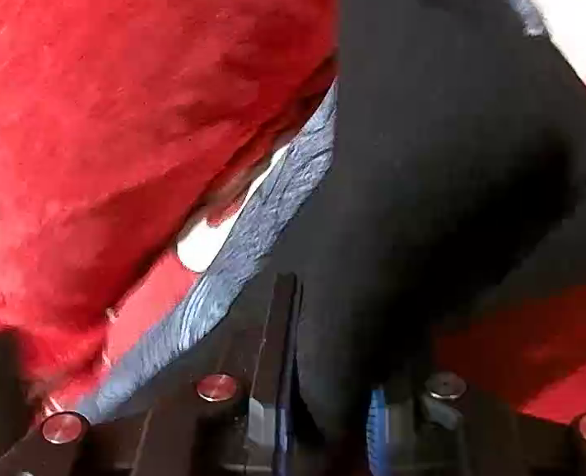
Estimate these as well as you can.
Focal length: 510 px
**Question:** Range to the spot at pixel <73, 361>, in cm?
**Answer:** 50 centimeters

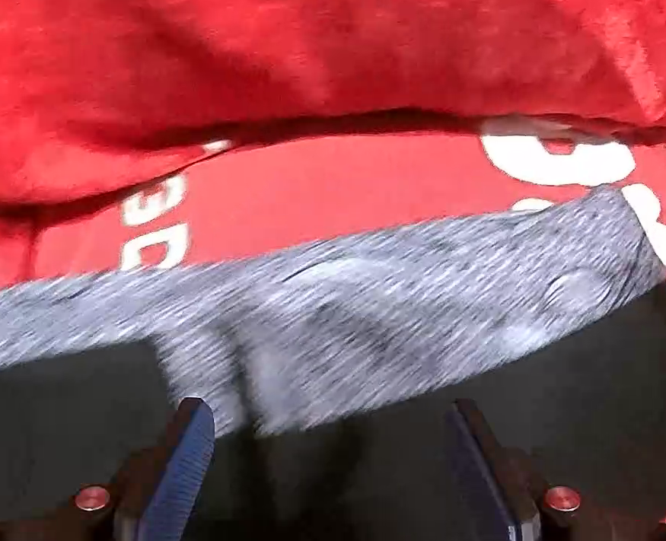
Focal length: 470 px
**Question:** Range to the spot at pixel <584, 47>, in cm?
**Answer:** 20 centimeters

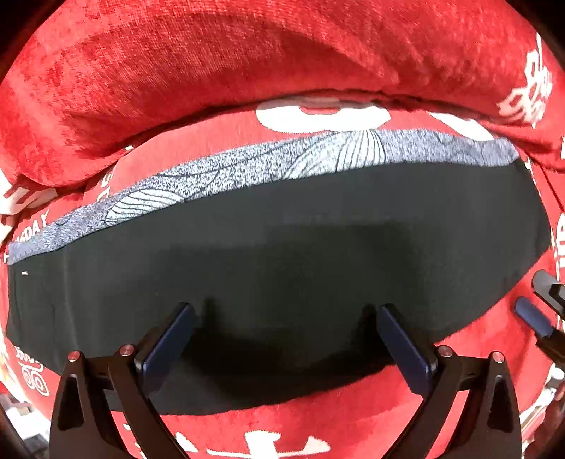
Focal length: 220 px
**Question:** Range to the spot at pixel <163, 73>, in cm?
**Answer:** 11 centimeters

